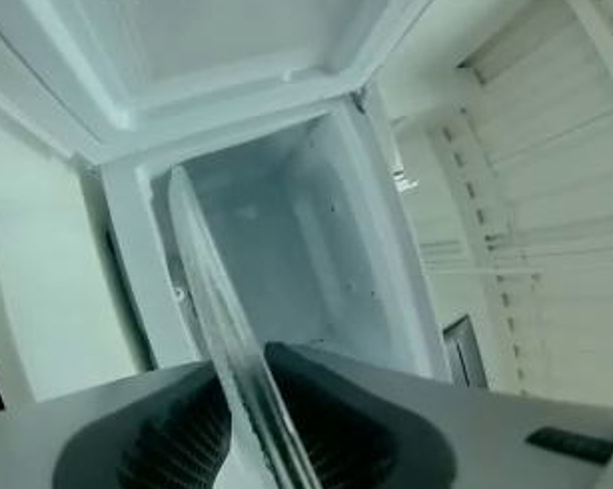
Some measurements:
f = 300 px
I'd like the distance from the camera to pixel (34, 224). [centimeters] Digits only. 12.5
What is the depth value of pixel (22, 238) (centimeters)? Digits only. 11.2
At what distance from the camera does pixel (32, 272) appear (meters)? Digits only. 0.116
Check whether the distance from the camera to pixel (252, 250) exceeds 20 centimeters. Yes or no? Yes.
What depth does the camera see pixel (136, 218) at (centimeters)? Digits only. 20.5
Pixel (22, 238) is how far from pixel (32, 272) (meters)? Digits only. 0.019
